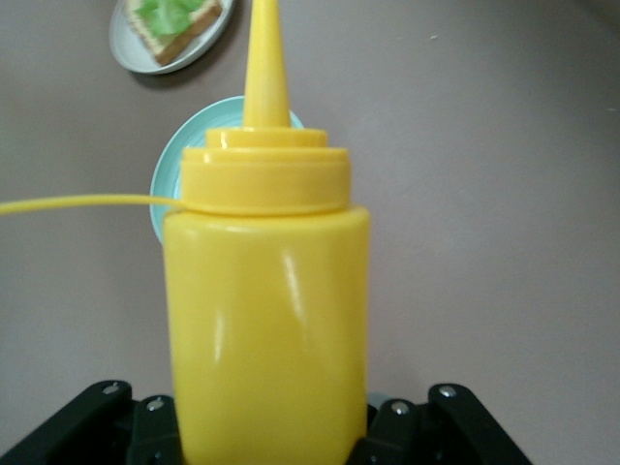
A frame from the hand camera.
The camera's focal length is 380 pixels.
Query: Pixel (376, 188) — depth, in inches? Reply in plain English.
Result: The camera is separated from pixel (376, 188) by 14.5 inches.
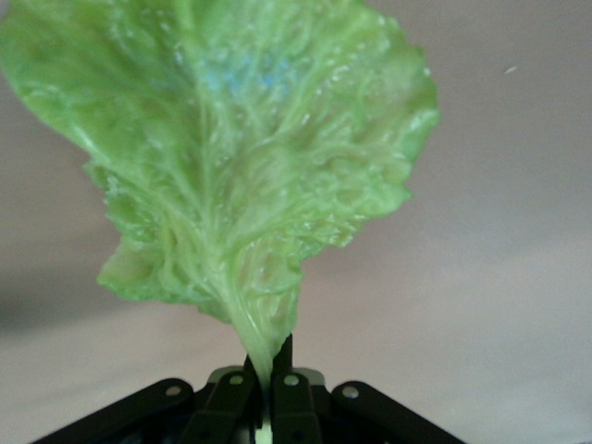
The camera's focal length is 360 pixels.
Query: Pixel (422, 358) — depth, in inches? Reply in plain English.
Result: The camera is separated from pixel (422, 358) by 11.7 inches.
